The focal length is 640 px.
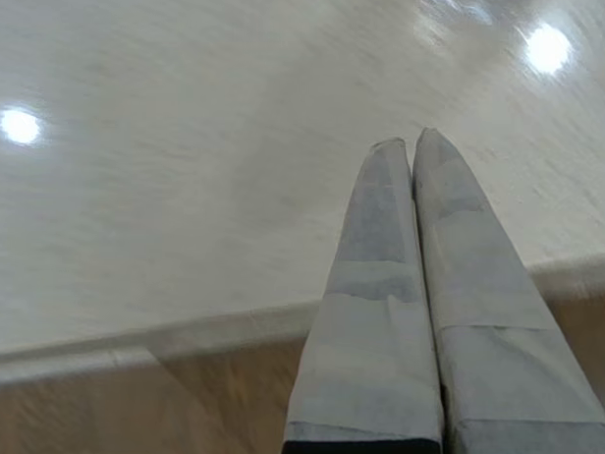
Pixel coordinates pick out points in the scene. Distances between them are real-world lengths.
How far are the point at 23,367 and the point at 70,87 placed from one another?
121mm

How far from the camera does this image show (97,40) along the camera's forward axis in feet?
0.970

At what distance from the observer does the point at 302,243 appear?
0.891 feet

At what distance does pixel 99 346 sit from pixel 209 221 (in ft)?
0.222

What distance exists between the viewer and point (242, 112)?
28.4cm

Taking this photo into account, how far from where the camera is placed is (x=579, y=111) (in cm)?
27.3

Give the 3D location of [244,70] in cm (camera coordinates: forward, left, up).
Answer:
(28.8, 2.5, 7.0)

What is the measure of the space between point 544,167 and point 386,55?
8.6cm

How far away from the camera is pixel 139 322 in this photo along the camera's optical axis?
27.0 centimetres

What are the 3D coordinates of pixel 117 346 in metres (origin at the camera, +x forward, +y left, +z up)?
(0.275, 0.076, -0.049)

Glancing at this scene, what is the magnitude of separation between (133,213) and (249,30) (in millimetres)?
97

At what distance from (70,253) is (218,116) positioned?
85 mm

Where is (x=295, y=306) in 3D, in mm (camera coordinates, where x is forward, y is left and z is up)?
(267, 2, -32)

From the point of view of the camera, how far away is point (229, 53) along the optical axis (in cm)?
29.0

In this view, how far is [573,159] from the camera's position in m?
0.270

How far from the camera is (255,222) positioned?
0.275m

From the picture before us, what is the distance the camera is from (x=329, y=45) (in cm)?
28.8

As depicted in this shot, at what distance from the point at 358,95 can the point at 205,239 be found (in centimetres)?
9.1
